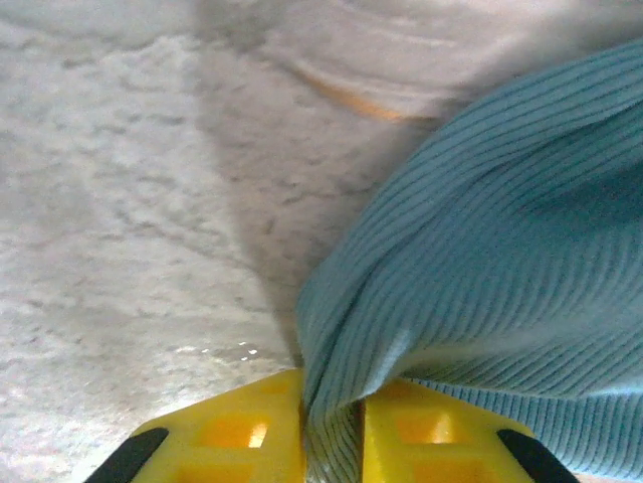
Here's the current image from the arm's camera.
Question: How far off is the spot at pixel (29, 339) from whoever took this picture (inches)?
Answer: 3 inches

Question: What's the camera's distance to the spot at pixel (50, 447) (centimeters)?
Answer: 9 centimeters

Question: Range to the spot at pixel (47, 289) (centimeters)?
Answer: 7 centimeters

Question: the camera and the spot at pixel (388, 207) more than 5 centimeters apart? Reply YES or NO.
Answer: YES

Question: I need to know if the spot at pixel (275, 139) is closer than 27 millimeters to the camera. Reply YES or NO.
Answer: NO

